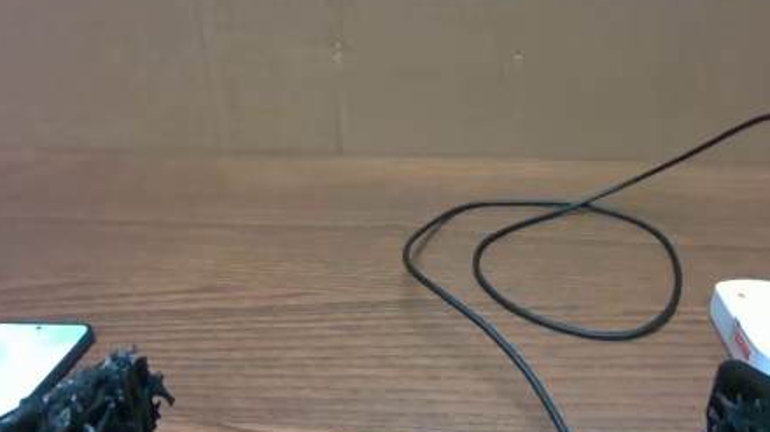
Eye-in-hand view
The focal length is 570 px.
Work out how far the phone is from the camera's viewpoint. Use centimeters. 35.0
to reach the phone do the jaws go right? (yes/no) no
